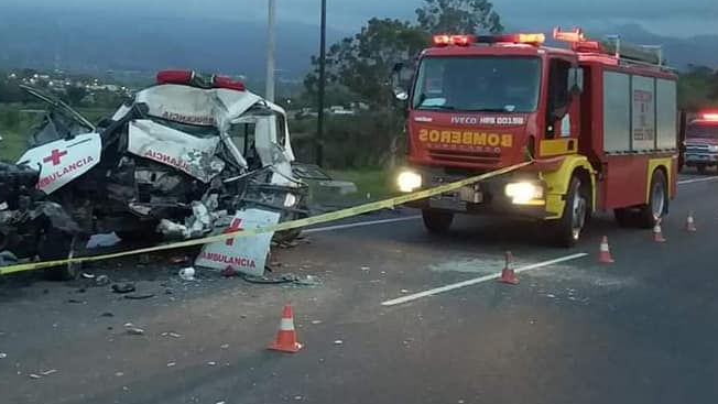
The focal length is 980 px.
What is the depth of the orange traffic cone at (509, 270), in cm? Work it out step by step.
Edge pixels: (510, 252), (506, 284)
True size ≈ 33.4 cm
Apparent size = √((510 - 506)² + (284 - 252)²) = 32 px
Depth = focal length × true size / apparent size = 980 × 33.4 / 32 = 1022.9 cm
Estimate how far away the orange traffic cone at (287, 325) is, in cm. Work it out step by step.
Edge pixels: (289, 303), (272, 350)
True size ≈ 37.1 cm
Apparent size = √((289 - 272)² + (350 - 303)²) = 50 px
Depth = focal length × true size / apparent size = 980 × 37.1 / 50 = 727.2 cm
